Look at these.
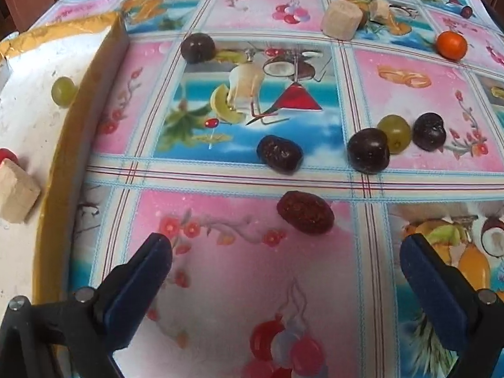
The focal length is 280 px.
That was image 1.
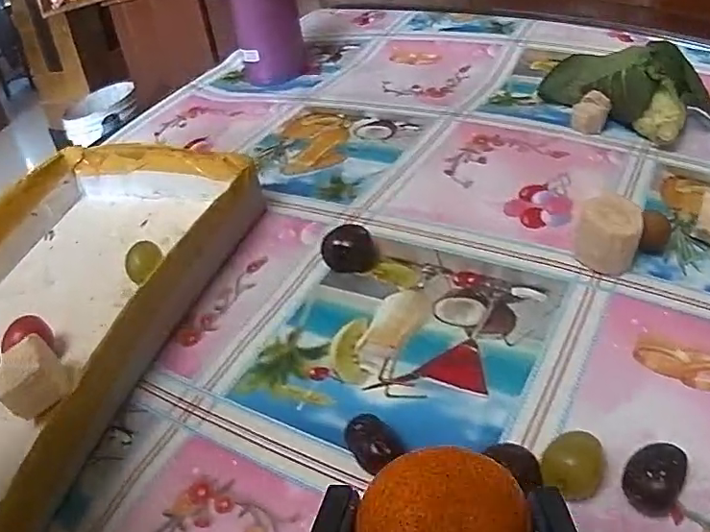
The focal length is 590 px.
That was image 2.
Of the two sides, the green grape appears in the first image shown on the right.
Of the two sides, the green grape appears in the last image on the right.
